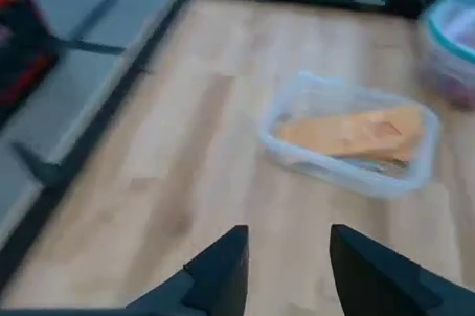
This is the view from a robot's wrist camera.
Query: Where would you grab the container at column 314, row 97, its right or left side, to pull it in toward the middle of the image?
Result: left
Query: In a left-right mirrored copy of this photo, which side shows the container at column 314, row 97, left or right?
Result: left
